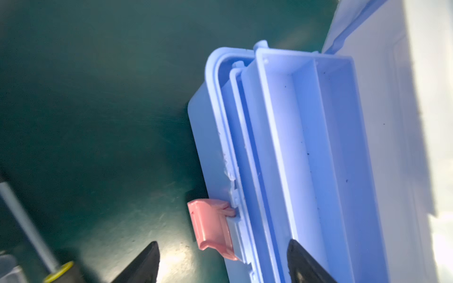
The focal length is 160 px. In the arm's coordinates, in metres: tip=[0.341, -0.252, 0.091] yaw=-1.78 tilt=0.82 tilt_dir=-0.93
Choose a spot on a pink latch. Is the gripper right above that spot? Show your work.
Pink latch: at (210, 225)
Where the gripper would land: (176, 213)
Error right in the picture ~ 0.018 m
Error up in the picture ~ -0.005 m
Picture right, in the arm's axes = (cos(yaw), sin(yaw)) = (cos(-1.78), sin(-1.78)) = (-0.208, -0.978)
Picture up, in the arm's axes = (-sin(yaw), cos(yaw)) = (0.978, -0.208)
Move = error right * picture right + error up * picture up = 0.018 * (-0.208, -0.978) + (-0.005) * (0.978, -0.208) = (-0.009, -0.017) m
New position = tip + move = (0.341, -0.252) + (-0.009, -0.017) = (0.332, -0.269) m
Length of the move = sqrt((-0.009)**2 + (-0.017)**2) = 0.019 m
Lined up (within 0.02 m)? 0.019 < 0.02, so yes
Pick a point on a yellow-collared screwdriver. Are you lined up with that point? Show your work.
Yellow-collared screwdriver: at (59, 269)
Where the gripper would land: (176, 213)
Error right in the picture ~ -0.082 m
Error up in the picture ~ -0.024 m
Picture right, in the arm's axes = (cos(yaw), sin(yaw)) = (cos(-1.78), sin(-1.78)) = (-0.208, -0.978)
Picture up, in the arm's axes = (-sin(yaw), cos(yaw)) = (0.978, -0.208)
Move = error right * picture right + error up * picture up = -0.082 * (-0.208, -0.978) + (-0.024) * (0.978, -0.208) = (-0.006, 0.085) m
New position = tip + move = (0.341, -0.252) + (-0.006, 0.085) = (0.335, -0.167) m
Length of the move = sqrt((-0.006)**2 + 0.085**2) = 0.085 m
Lined up (within 0.02 m)? 0.085 >= 0.02, so no
